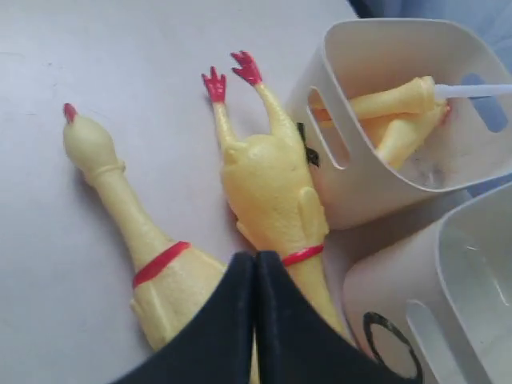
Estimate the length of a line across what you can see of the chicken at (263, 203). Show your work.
Real span ≈ 7.6 cm
Opposite edges: (234, 213), (314, 188)
Span in the image = √((314 - 234)² + (213 - 188)²) = 84 px
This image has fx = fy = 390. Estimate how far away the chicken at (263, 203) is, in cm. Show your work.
Depth = focal length × real span / span in the image = 390 × 7.6 / 84 = 35.3 cm
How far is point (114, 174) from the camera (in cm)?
32.6
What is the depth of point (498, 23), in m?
0.612
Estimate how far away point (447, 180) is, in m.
0.503
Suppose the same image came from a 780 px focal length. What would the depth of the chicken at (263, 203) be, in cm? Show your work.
Depth = focal length × real span / span in the image = 780 × 7.6 / 84 = 70.6 cm
